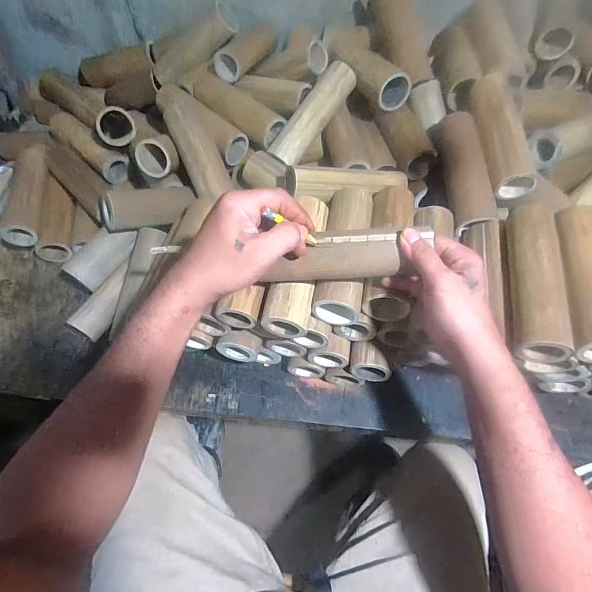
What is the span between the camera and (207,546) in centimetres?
45.8

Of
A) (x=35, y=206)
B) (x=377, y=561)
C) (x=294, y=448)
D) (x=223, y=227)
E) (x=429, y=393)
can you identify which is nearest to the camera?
(x=223, y=227)

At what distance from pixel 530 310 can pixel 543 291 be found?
0.078ft

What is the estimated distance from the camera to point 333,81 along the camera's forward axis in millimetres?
554

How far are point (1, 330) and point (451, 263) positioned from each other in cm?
65.1

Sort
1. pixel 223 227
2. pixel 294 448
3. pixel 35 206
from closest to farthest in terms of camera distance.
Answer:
pixel 223 227, pixel 35 206, pixel 294 448

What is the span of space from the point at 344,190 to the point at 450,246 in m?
0.187

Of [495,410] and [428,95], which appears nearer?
[495,410]

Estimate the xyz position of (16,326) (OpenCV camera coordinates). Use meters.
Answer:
(-0.441, 0.048, 0.572)

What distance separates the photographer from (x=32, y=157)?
0.637 metres

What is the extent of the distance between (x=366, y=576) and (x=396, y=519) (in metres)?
0.077

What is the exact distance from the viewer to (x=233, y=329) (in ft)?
1.493

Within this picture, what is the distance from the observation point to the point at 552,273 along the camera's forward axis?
1.213 feet

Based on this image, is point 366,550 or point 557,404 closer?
point 366,550

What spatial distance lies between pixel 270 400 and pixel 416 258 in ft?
0.999

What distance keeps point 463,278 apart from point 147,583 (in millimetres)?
472

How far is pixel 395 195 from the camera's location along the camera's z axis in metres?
0.471

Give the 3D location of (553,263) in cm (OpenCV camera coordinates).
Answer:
(26.6, -3.3, 37.3)

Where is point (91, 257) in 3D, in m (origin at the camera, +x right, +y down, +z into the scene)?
(-0.313, -0.059, 0.552)

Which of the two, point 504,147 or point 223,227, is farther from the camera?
point 504,147

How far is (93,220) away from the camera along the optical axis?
2.084 ft

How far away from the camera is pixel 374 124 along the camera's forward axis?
1.993ft

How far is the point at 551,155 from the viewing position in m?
0.485
